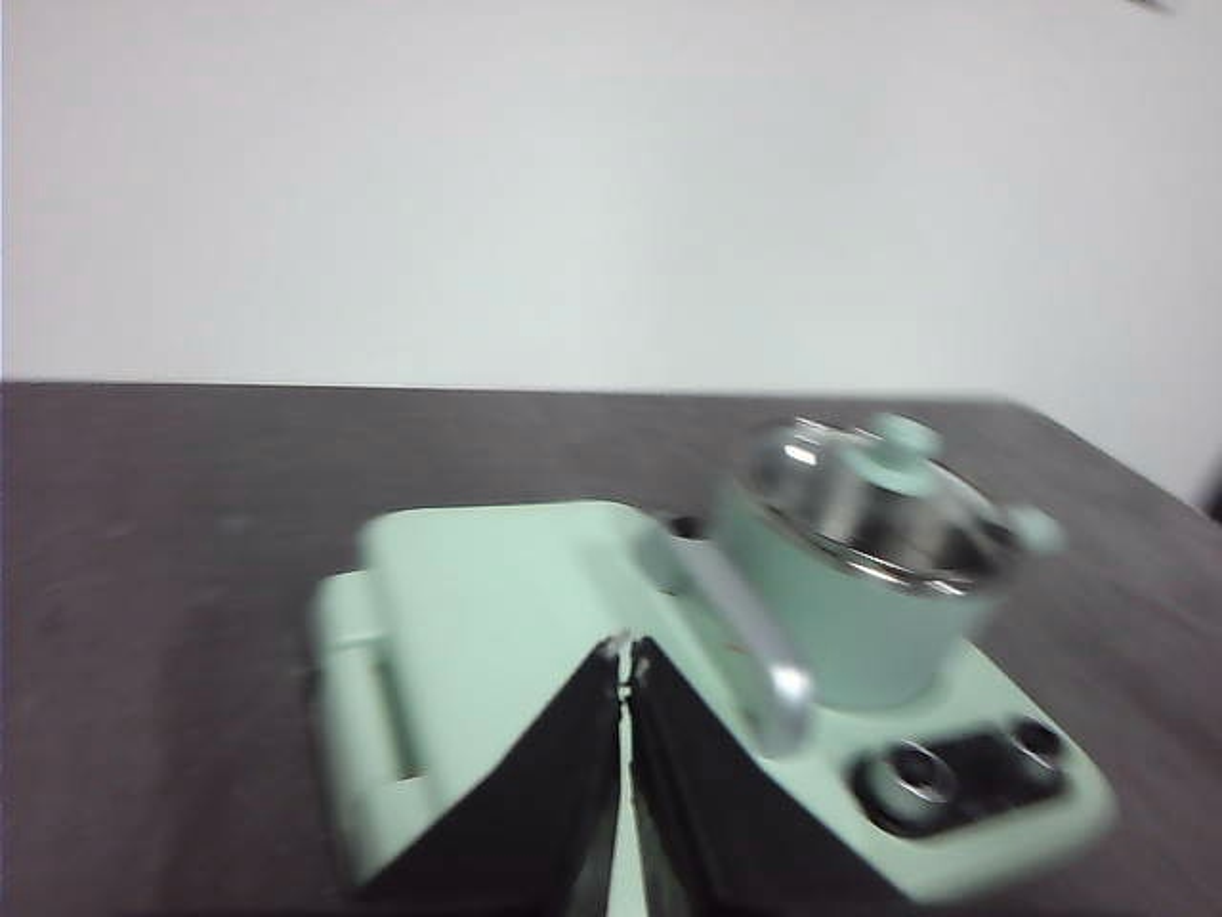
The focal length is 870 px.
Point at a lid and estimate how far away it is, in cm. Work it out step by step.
Pixel: (867, 497)
Edge pixels: (785, 423), (995, 579)
Size in the image = sqrt((995 - 785)^2 + (579 - 423)^2) = 262 px
Actual size ≈ 14.5 cm
Distance = focal length * actual size / size in the image = 870 * 14.5 / 262 = 48.1 cm
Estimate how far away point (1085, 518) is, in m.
0.866
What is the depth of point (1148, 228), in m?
1.091
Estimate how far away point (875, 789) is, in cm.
40.2
